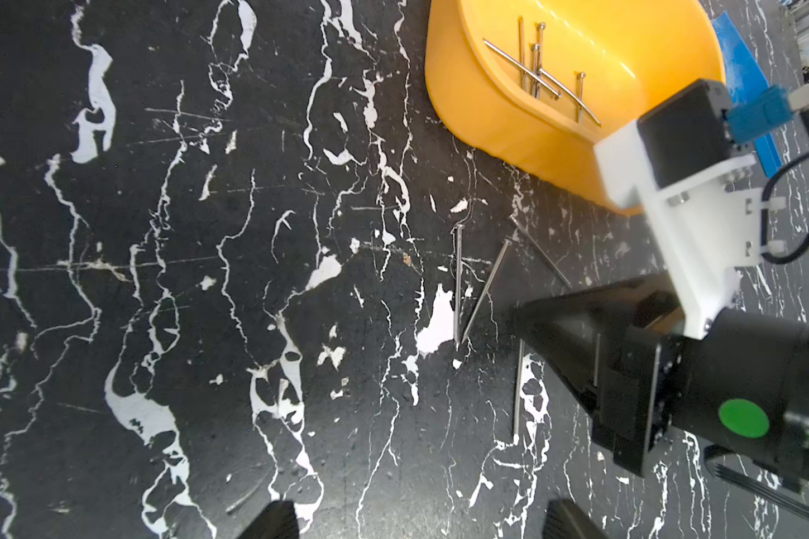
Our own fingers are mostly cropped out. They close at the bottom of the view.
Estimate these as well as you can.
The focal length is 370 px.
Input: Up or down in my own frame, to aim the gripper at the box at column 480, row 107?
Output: The gripper should go up.
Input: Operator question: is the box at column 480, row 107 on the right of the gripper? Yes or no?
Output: yes
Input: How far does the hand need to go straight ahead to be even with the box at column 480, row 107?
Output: Around 17.3 cm to go.
